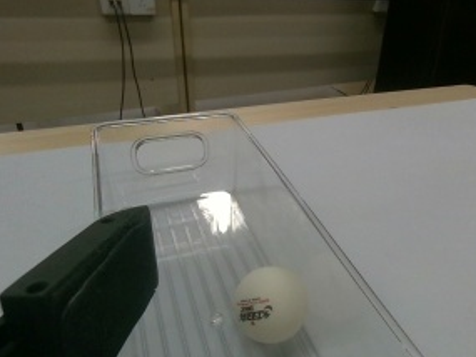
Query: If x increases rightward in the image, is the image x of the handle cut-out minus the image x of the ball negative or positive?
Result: Negative.
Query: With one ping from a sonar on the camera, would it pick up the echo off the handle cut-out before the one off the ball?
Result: No.
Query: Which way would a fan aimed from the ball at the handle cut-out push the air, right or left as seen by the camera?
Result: Left.
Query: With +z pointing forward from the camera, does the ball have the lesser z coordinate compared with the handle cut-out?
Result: Yes.
